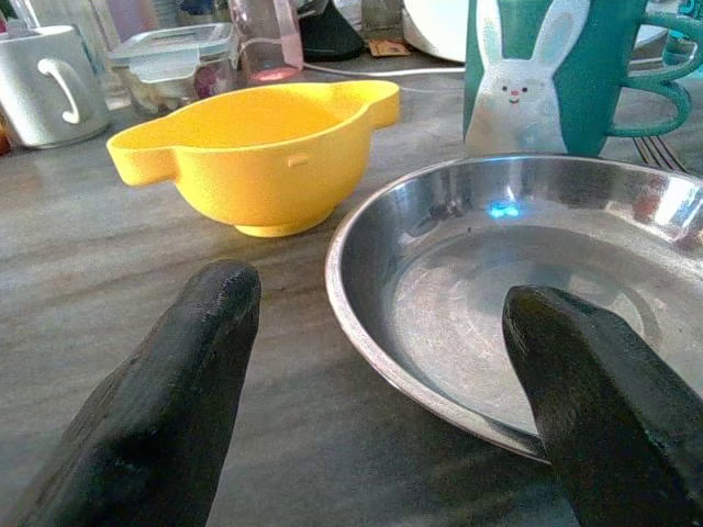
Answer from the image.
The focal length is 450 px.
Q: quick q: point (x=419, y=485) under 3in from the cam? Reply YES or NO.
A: NO
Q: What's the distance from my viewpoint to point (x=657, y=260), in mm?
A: 171mm
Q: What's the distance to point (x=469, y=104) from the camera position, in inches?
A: 9.7in
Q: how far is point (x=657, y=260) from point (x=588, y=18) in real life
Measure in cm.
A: 10.4cm
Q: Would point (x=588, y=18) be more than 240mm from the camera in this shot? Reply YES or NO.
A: NO
